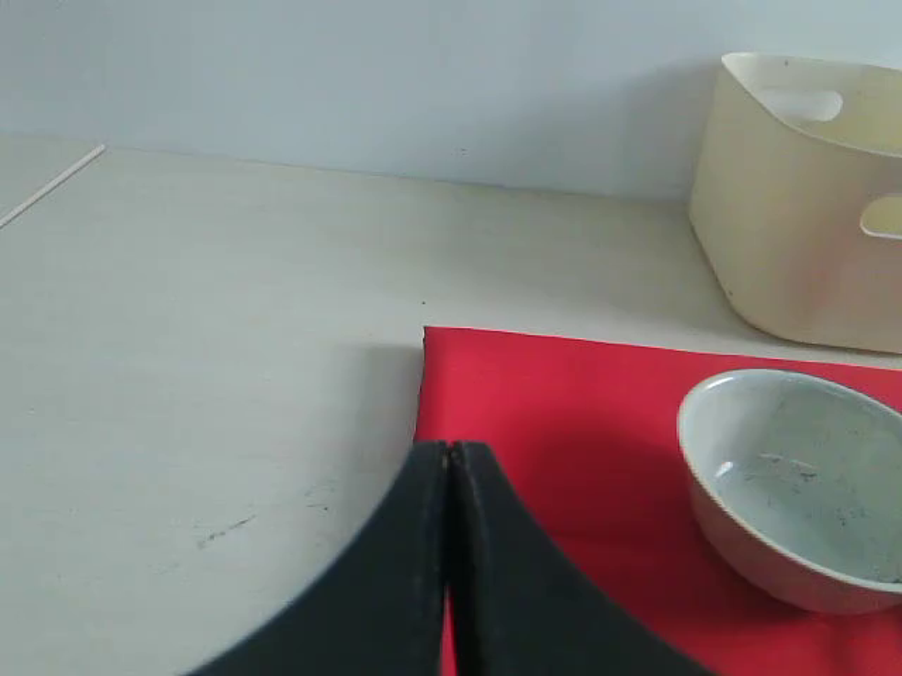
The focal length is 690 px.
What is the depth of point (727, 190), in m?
0.541
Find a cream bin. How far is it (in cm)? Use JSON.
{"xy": [804, 197], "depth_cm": 43.8}
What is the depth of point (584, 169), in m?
0.667
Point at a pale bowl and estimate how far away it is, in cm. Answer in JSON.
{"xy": [797, 486], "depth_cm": 34.7}
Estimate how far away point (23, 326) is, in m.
0.438
